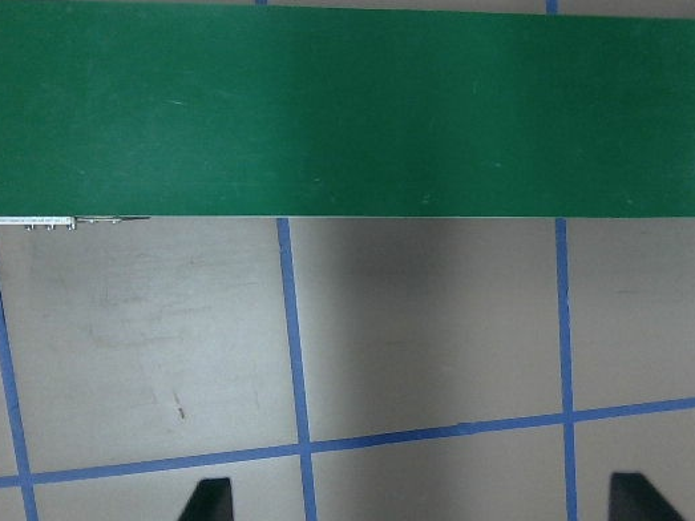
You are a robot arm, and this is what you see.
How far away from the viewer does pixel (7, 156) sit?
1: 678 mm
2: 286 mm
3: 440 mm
3: 440 mm

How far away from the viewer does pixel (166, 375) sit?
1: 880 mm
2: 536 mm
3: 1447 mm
2: 536 mm

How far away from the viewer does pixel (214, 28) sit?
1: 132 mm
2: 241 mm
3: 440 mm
3: 440 mm

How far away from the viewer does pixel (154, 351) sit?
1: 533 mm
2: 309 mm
1: 533 mm

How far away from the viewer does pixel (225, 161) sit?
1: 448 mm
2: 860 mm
1: 448 mm

